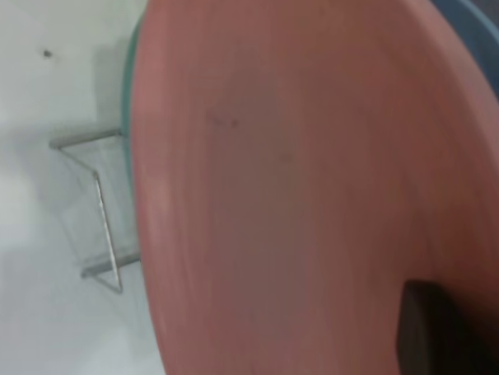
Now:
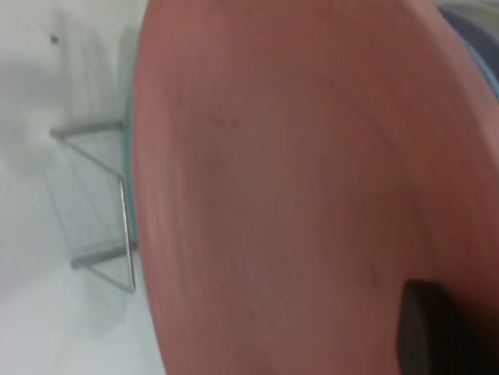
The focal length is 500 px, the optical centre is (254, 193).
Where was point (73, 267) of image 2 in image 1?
[82, 276]
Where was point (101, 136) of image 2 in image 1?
[101, 144]
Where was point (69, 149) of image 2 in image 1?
[69, 159]
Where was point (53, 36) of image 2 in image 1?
[46, 51]
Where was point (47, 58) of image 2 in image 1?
[40, 72]
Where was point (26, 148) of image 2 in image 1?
[26, 161]
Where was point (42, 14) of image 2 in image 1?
[32, 30]
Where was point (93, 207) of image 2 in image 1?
[98, 216]
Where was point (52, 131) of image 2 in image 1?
[51, 143]
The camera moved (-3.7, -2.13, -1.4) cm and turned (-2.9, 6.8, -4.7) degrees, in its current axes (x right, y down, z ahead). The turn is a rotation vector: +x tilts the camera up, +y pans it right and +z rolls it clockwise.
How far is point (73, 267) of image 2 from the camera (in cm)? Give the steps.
Match in image 1: (82, 276)
Lens distortion: small
Without the rotation = (82, 276) rotated by (2.9, -6.8, 4.7) degrees = (8, 236)
Parallax in x = 8 - 73 = -65 px
Pixels from centre = 8 - 254 = -246 px
Depth = (focal length × move right - pixels from centre × move ahead) / parallax = (500 × (-3.7) - (-246) × (-1.4)) / (-65) = (-1850 - 344.4) / (-65) = -2194.4 / (-65) = 33.8 cm
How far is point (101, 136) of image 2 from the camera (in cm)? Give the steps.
Match in image 1: (101, 144)
Lens distortion: small
Without the rotation = (101, 144) rotated by (2.9, -6.8, 4.7) degrees = (38, 100)
Parallax in x = 38 - 101 = -63 px
Pixels from centre = 38 - 254 = -216 px
Depth = (focal length × move right - pixels from centre × move ahead) / parallax = (500 × (-3.7) - (-216) × (-1.4)) / (-63) = (-1850 - 302.4) / (-63) = -2152.4 / (-63) = 34.2 cm
